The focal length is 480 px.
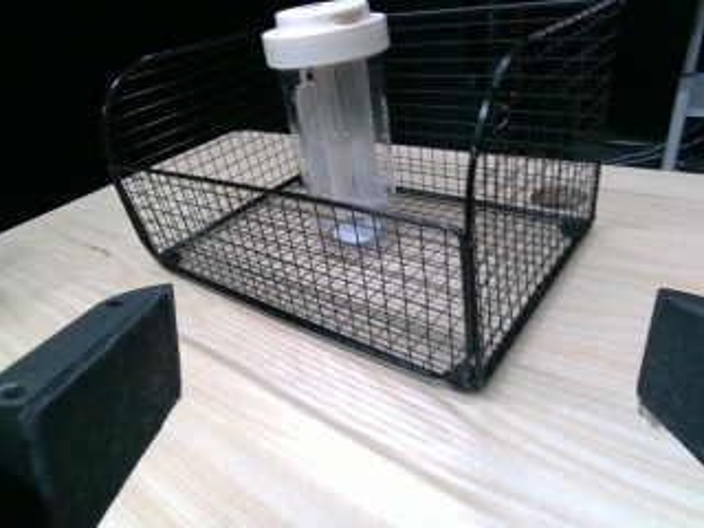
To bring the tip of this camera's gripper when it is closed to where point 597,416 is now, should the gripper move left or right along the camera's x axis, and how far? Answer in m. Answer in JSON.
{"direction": "right", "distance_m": 0.111}

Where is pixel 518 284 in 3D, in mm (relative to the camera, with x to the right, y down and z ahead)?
(108, 14, 309)

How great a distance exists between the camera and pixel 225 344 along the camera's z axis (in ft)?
1.08

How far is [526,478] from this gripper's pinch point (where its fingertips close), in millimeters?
152

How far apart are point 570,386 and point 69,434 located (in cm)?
24.9

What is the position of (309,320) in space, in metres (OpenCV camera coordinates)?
(-0.029, 0.038, 0.328)

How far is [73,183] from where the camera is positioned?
1176mm

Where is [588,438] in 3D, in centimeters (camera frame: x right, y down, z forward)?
(11.3, 8.4, 22.5)

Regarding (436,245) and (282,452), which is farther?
(436,245)

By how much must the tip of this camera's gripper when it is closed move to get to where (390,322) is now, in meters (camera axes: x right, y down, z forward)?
(0.015, 0.032, 0.207)

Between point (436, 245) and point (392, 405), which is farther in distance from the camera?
point (436, 245)

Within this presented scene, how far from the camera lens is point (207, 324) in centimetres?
35.0

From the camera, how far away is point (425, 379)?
27.3cm

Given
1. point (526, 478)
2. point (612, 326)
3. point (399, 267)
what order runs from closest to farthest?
point (526, 478), point (612, 326), point (399, 267)

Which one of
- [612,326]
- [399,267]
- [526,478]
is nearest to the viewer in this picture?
[526,478]

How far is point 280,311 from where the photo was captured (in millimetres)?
338

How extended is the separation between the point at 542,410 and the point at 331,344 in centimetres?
13.2

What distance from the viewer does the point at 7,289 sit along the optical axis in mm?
447

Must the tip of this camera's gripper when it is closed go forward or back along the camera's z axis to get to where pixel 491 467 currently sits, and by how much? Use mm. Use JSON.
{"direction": "forward", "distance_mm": 109}

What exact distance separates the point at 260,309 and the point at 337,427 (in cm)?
12.3

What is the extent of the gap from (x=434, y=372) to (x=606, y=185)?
0.949ft

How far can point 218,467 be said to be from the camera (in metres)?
0.25

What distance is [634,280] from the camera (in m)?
0.32

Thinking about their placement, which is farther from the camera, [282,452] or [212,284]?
[212,284]

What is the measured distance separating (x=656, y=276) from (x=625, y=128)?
2.10m

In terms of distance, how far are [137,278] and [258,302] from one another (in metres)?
0.14

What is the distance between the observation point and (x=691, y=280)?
308 mm
